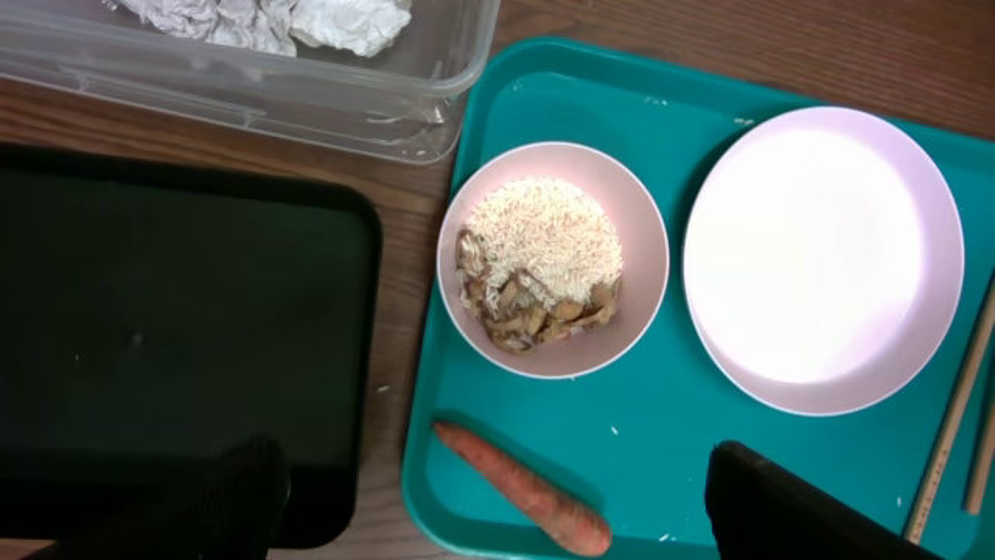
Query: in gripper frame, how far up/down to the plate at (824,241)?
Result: 4.7 centimetres down
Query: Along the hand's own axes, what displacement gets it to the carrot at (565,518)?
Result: 3.8 centimetres right, then 17.5 centimetres down, then 12.7 centimetres forward
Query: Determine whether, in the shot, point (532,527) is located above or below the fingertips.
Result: below
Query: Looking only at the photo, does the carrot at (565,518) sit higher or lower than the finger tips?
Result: lower
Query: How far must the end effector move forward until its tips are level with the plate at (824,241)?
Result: 23.2 centimetres
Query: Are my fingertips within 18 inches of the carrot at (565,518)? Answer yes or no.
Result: yes
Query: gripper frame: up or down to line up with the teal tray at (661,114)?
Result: up
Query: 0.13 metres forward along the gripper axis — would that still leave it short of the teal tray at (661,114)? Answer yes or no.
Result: yes
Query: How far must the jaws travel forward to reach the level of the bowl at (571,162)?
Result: 19.8 centimetres
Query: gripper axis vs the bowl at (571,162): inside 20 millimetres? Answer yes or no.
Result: no
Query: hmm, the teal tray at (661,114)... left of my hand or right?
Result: right
